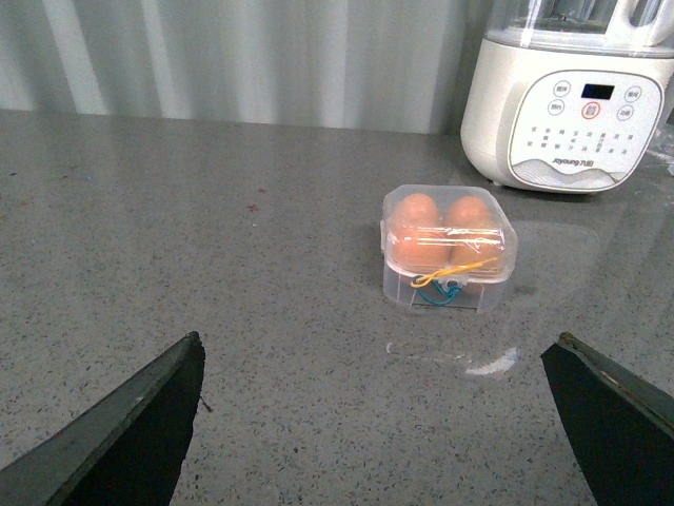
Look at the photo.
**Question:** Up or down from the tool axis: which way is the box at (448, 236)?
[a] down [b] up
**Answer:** a

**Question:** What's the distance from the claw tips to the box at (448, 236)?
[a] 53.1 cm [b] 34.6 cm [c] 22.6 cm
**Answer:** c

